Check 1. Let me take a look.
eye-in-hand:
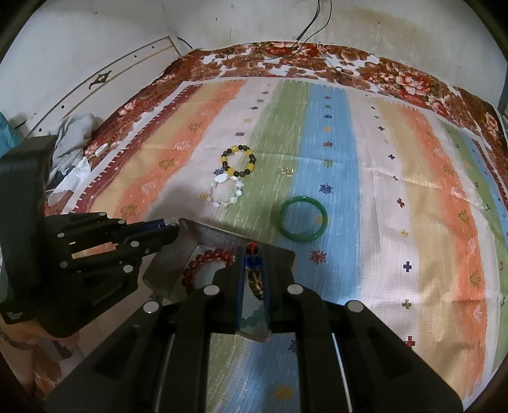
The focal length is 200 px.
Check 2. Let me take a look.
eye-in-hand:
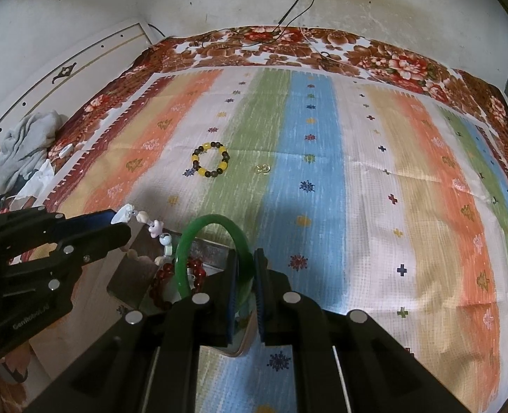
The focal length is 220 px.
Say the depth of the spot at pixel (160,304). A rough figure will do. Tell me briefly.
The depth is 22 centimetres.
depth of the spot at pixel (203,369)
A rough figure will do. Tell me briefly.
The spot at pixel (203,369) sits about 17 centimetres away.
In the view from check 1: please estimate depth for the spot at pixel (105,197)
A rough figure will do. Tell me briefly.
The depth is 35 centimetres.
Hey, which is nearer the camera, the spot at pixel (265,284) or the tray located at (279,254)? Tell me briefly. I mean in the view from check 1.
That would be the spot at pixel (265,284).
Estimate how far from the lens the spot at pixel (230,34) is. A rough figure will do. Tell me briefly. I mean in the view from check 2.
Roughly 80 centimetres.
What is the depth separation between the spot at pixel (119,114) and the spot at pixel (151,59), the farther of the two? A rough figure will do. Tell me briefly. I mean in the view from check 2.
25 centimetres behind.
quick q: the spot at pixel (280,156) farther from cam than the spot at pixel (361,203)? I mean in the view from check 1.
yes
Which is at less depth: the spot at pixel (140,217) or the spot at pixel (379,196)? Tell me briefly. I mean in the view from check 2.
It's the spot at pixel (140,217).
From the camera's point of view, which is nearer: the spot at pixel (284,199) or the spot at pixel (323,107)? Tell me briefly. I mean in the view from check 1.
That would be the spot at pixel (284,199).
